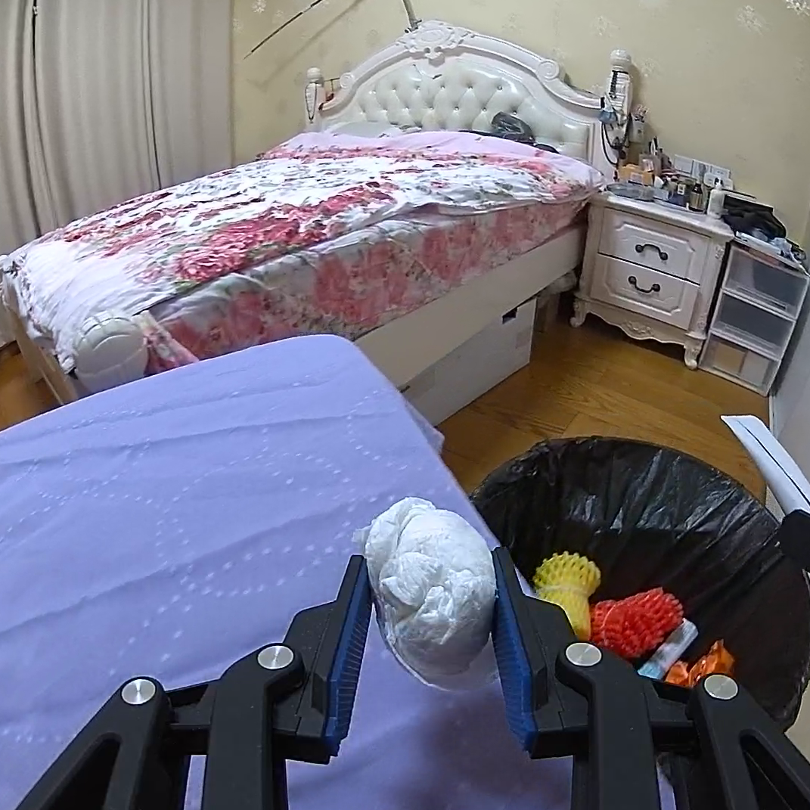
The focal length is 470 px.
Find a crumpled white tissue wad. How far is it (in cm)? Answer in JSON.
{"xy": [429, 603], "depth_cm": 9.8}
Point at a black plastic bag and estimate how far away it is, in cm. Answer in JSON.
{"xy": [647, 506], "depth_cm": 35.2}
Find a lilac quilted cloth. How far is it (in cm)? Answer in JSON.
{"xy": [80, 552], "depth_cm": 18.7}
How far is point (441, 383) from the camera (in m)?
1.18
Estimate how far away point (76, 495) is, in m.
0.22
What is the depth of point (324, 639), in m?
0.09
